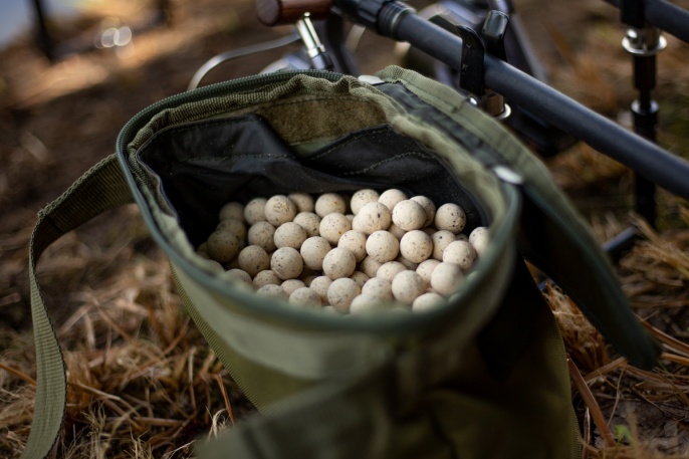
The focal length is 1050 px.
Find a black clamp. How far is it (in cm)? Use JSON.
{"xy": [476, 61], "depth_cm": 64.4}
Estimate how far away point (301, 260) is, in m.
0.656
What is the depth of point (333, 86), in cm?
62.7
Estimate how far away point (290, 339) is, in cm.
49.5
